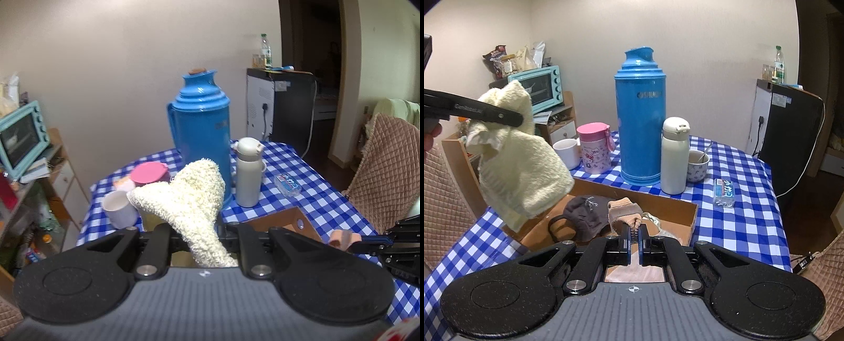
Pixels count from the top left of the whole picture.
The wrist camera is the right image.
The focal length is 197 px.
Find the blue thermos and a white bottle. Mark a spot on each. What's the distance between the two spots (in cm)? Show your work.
Blue thermos: pixel (640, 118), depth ≈ 43.7 cm
White bottle: pixel (674, 155), depth ≈ 43.7 cm
Gap across the image ≈ 11.7 cm
Depth gap = 43.7 - 43.7 = 0.0 cm
Total distance = √(gap across the image² + depth gap²) = √(11.7² + 0.0²) = 11.7 cm
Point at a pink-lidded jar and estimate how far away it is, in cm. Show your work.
Location: (594, 149)
Edges: (593, 122), (602, 173)
Size in the image = √((602 - 593)² + (173 - 122)²) = 52 px
Actual size ≈ 15.6 cm
Depth = focal length × actual size / size in the image = 197 × 15.6 / 52 = 59.1 cm
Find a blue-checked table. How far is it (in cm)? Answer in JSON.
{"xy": [747, 215], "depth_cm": 41.4}
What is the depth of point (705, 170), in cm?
51.0
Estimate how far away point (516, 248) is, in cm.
34.4
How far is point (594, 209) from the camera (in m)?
0.40
